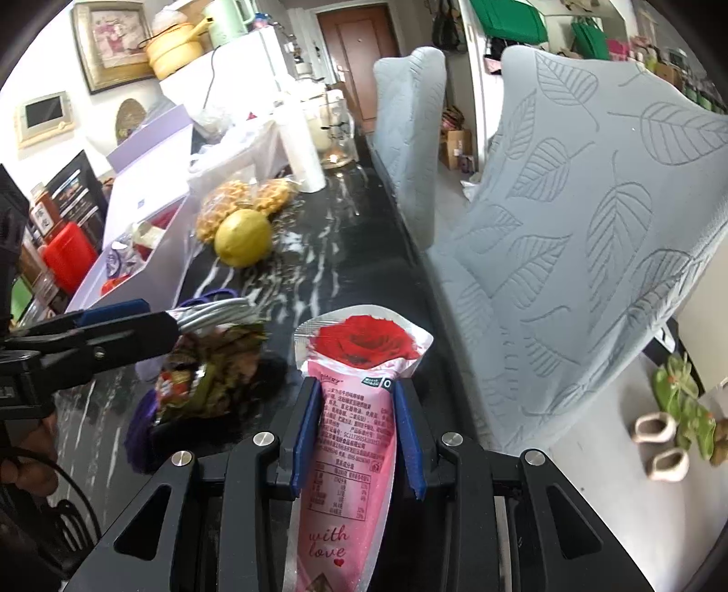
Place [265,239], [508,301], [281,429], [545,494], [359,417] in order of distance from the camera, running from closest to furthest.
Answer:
1. [545,494]
2. [281,429]
3. [359,417]
4. [265,239]
5. [508,301]

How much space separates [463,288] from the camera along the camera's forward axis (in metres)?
0.473

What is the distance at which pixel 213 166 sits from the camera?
1.019ft

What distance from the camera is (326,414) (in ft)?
0.348

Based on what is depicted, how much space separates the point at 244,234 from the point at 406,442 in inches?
8.62

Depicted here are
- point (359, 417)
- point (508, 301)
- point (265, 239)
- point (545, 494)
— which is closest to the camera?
point (545, 494)

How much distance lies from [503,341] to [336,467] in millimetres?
350

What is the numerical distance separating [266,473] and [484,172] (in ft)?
1.754

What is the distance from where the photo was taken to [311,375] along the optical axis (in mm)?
124

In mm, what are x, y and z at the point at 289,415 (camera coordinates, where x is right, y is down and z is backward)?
(-24, 37, -92)

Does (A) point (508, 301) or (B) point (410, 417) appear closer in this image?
(B) point (410, 417)

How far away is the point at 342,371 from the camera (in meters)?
0.125

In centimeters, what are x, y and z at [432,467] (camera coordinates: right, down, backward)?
(2.1, 4.4, -6.9)

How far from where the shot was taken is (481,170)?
5.362ft

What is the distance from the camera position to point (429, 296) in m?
0.195

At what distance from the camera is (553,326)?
28.1 cm

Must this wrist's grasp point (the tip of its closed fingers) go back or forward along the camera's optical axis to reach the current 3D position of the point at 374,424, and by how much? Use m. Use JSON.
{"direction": "back", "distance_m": 0.023}

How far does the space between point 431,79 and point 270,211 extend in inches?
16.15

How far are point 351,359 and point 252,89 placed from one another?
1120 millimetres

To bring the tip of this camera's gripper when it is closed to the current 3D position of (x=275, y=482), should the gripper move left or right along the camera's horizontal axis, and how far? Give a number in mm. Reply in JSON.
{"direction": "left", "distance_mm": 23}

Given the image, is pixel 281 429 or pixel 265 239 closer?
pixel 281 429

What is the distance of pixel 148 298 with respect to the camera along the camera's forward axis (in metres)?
0.234

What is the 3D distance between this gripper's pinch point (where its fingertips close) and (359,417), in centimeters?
2.3

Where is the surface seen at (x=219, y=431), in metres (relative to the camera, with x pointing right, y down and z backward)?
(-0.089, 0.077, -0.152)

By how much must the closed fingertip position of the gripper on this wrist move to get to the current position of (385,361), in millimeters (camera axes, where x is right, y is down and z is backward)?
(12, -13, -1)

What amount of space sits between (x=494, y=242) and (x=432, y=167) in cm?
27.9

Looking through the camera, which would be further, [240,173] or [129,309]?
[240,173]
